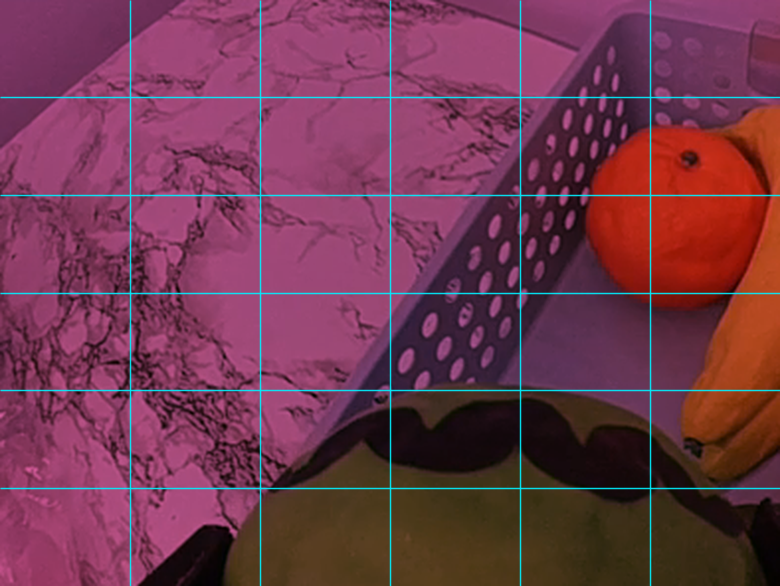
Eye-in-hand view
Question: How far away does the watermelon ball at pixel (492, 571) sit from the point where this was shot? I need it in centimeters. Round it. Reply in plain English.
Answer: About 6 cm.

